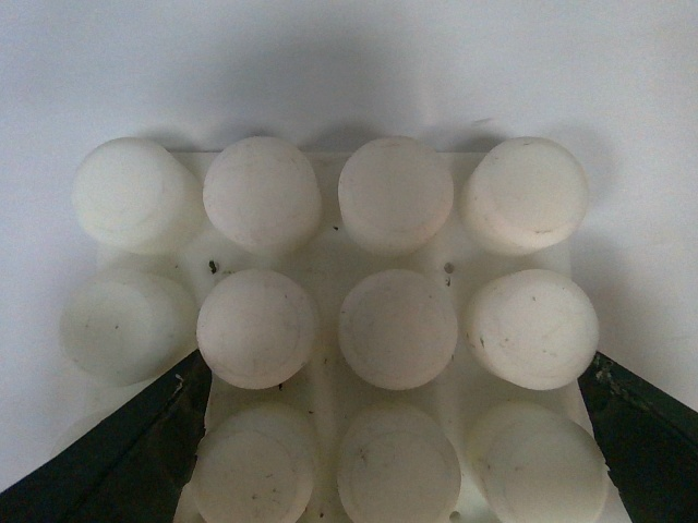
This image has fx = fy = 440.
less depth (the surface at (662, 169) vs the surface at (467, 197)):
The surface at (467, 197)
distance from camera to the surface at (509, 280):
9.0 cm
more remote of the surface at (149, 84) and the surface at (566, 199):
The surface at (149, 84)
dist the surface at (536, 289) to the surface at (467, 197):
2.6 cm
the surface at (536, 289) distance from viewpoint:
8.7 cm
the surface at (241, 473) depth:
8.4 cm
true distance the surface at (509, 280) to the surface at (566, 199):
2.1 cm
